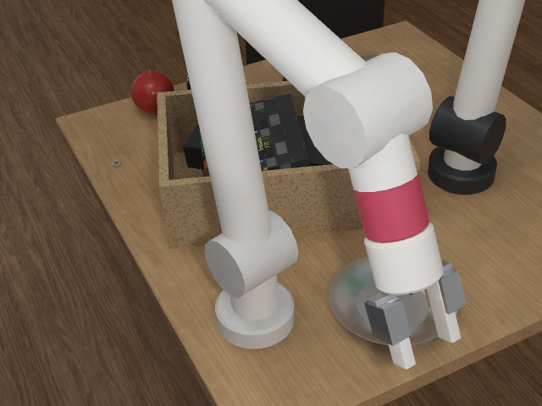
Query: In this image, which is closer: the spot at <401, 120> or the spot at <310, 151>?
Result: the spot at <401, 120>
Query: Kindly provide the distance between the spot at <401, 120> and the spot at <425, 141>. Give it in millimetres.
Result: approximately 720mm
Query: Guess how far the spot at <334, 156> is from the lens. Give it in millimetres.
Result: approximately 748mm
